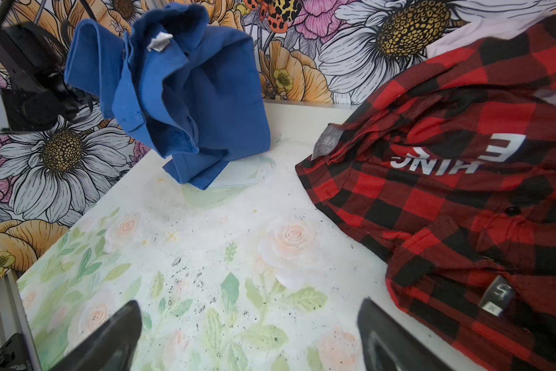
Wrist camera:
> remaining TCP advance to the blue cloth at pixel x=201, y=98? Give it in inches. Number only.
14
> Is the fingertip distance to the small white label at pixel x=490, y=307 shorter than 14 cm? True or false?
False
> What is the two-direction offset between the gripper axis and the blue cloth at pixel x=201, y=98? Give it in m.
0.08 to the left; 0.04 up
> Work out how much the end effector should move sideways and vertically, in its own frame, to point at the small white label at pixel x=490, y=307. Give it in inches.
10 to the right; 5 down
